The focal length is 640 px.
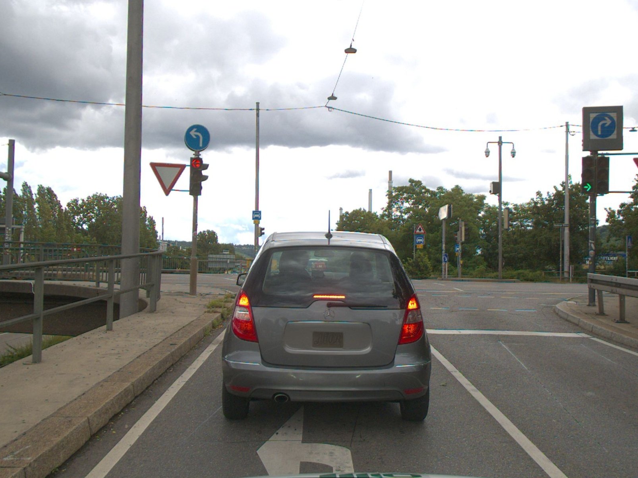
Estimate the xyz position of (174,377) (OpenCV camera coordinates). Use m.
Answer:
(-1.54, 1.42, 6.95)

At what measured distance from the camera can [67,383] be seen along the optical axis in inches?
231

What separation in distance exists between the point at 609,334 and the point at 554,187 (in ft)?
139

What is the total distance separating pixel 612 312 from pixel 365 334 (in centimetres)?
1020

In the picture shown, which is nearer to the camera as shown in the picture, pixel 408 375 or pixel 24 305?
pixel 408 375

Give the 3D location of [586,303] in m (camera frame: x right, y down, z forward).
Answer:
(6.64, 1.53, 15.81)

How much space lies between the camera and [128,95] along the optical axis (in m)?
11.7

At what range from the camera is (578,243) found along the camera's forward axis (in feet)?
159

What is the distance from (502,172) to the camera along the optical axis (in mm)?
29362

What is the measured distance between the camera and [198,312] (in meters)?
11.7

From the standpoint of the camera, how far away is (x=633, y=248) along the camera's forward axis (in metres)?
51.3

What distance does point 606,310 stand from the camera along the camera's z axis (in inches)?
546

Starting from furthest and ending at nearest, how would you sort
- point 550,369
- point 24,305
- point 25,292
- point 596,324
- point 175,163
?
point 24,305 > point 25,292 > point 175,163 > point 596,324 > point 550,369

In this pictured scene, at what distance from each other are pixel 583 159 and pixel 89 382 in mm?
12964

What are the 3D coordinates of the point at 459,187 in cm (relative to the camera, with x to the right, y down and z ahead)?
(1338, -469, 6091)

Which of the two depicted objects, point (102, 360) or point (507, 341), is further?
point (507, 341)

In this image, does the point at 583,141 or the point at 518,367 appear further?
the point at 583,141

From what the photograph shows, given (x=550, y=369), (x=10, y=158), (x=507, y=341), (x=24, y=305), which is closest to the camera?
(x=550, y=369)

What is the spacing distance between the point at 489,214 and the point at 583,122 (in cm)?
4247

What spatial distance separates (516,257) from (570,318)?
38.2m

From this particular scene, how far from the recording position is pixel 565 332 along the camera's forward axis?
11.3 m

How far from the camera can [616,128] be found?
15.1 m

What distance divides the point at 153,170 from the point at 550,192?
139 feet
